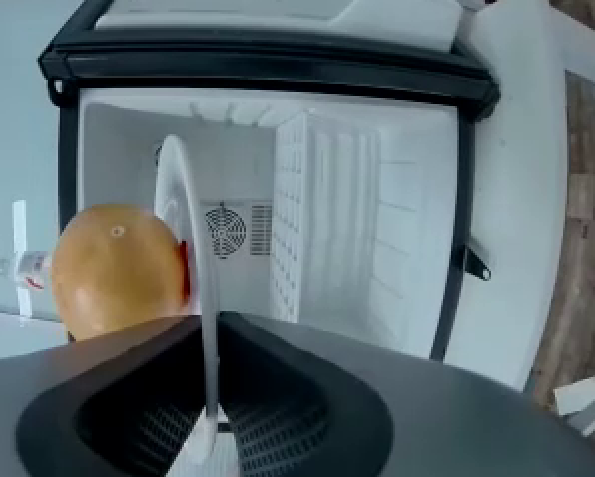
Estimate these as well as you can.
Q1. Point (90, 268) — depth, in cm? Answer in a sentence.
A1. Point (90, 268) lies at roughly 9.7 centimetres from the camera.

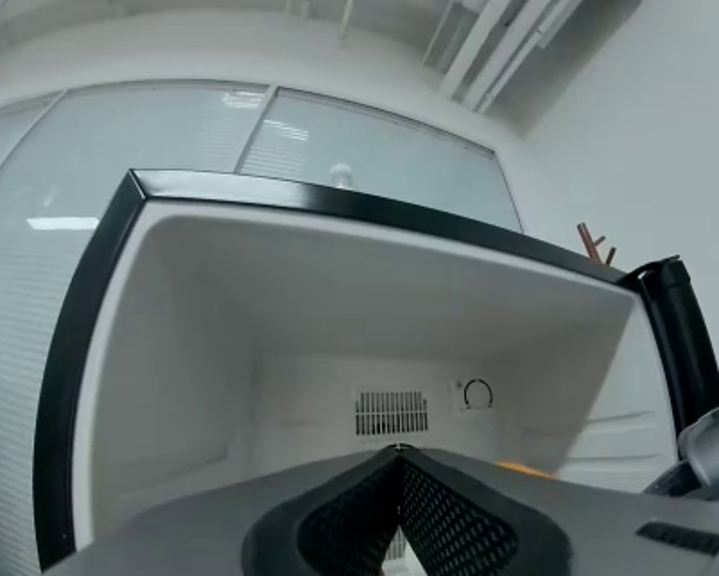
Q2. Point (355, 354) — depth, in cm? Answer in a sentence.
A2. Point (355, 354) lies at roughly 28.7 centimetres from the camera.

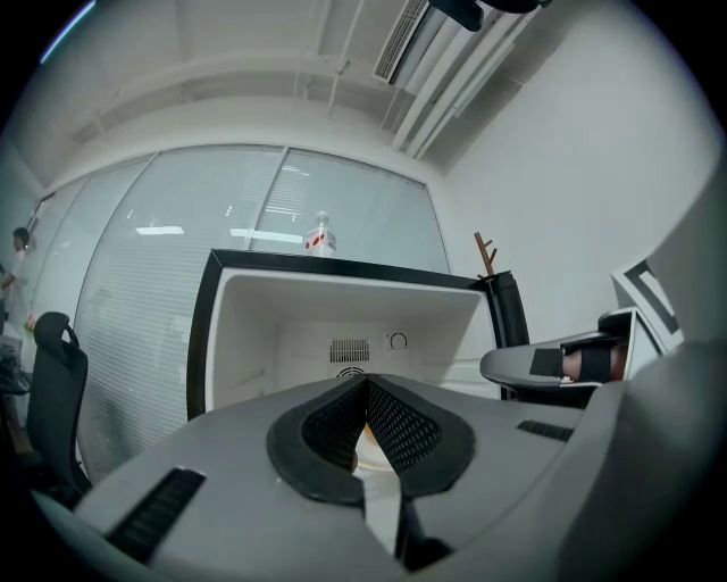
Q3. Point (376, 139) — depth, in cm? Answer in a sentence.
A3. Point (376, 139) lies at roughly 120.7 centimetres from the camera.

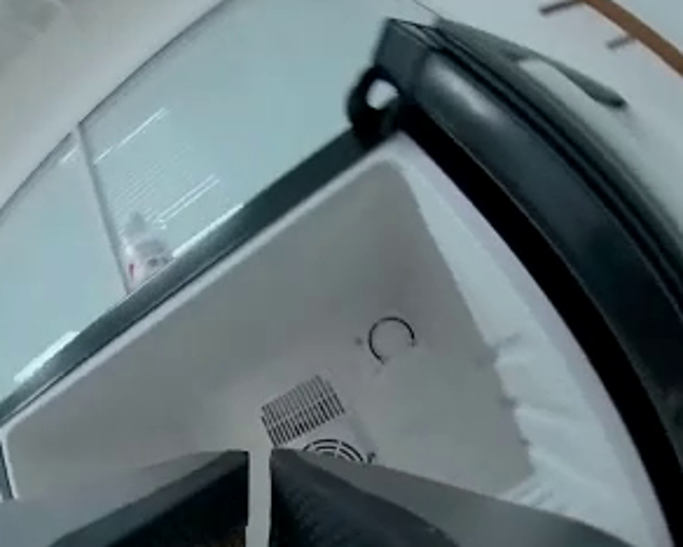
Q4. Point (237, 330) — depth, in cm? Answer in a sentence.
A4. Point (237, 330) lies at roughly 24.6 centimetres from the camera.

